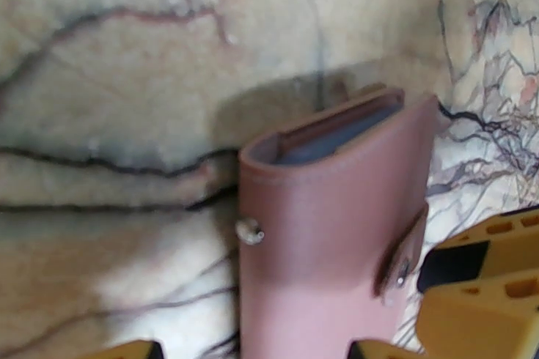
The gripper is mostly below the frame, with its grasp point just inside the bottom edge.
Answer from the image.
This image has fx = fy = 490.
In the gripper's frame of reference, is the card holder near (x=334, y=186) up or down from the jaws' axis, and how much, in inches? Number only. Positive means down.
-0.9

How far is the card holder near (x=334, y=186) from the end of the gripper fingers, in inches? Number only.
1.6

